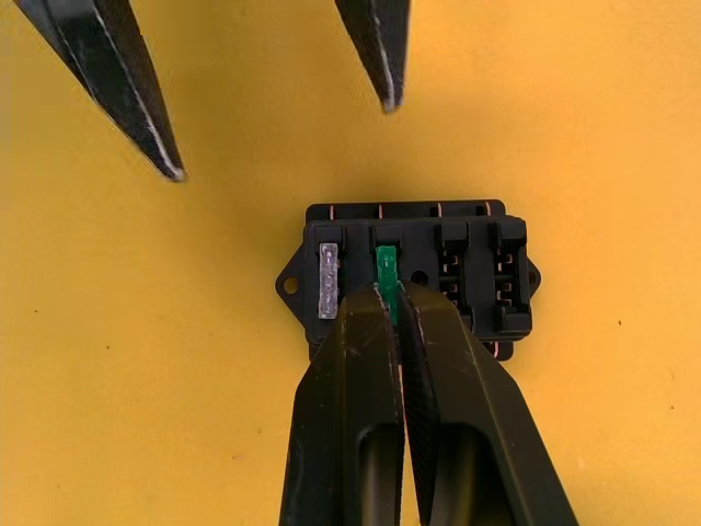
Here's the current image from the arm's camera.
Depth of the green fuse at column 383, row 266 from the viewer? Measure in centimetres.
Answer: 10.7 cm.
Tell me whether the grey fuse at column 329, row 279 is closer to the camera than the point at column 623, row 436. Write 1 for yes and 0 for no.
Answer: 1
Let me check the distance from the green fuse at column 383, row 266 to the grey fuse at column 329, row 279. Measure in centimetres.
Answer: 1.5 cm.
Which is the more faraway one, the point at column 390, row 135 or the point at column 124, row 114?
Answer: The point at column 390, row 135.
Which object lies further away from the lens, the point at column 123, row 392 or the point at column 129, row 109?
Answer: The point at column 123, row 392.
